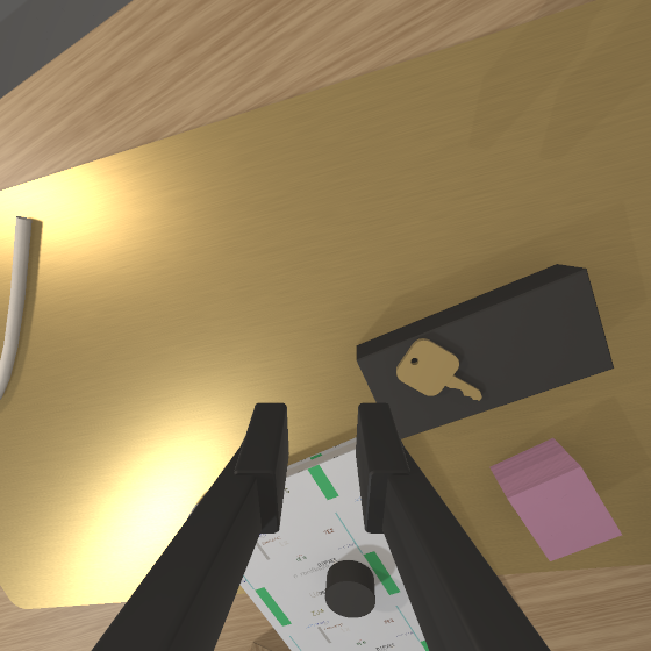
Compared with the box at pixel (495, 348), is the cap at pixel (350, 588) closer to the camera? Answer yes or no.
no
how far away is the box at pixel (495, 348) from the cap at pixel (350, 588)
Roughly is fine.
I'd say 18 cm.
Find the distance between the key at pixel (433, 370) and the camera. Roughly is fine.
About 16 cm from the camera.
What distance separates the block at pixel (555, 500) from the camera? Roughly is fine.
I'd say 18 cm.
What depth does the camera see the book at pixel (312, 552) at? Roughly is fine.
Roughly 22 cm from the viewpoint.
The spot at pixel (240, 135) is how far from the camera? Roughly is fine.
About 16 cm.
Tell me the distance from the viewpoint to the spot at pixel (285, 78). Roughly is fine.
About 16 cm from the camera.
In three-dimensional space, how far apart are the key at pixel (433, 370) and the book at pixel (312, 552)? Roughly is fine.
Estimated: 16 cm.
